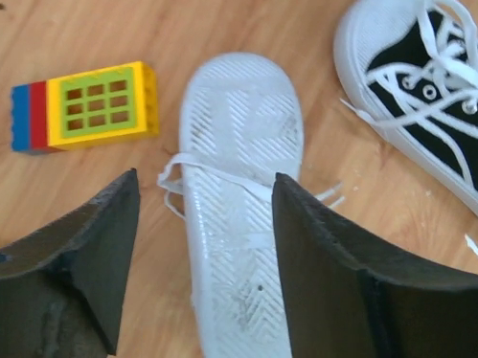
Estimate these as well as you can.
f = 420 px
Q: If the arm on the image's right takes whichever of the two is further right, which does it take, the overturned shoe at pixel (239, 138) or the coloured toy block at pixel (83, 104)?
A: The overturned shoe
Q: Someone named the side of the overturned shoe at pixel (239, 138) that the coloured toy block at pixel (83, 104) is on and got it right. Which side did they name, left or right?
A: Left
